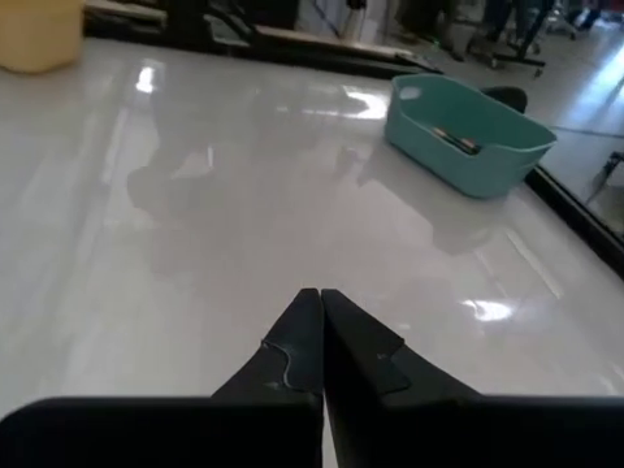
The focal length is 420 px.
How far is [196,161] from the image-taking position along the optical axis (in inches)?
13.84

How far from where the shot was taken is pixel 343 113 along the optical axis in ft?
1.643

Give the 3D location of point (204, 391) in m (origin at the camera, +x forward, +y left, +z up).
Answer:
(0.200, 0.052, -0.077)

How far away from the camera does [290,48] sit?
607mm

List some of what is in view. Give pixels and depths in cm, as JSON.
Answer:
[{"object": "green bin", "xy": [466, 133], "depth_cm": 49.9}]

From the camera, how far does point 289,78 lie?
1.813 feet

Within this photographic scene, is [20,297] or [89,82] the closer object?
[20,297]

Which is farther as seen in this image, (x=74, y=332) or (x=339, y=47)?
(x=339, y=47)

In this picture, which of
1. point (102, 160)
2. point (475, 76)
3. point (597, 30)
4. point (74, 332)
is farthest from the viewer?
point (597, 30)

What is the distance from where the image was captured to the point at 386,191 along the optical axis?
38.6cm

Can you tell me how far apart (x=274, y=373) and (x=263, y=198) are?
0.278 metres

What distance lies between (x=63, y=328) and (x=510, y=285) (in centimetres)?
29.8

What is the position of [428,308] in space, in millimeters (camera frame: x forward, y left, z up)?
(284, -75, -49)

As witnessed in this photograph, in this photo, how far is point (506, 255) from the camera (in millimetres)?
354

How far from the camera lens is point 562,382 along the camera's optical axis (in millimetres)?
262

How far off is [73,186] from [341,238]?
199 millimetres

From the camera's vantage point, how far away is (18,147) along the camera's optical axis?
30.8cm
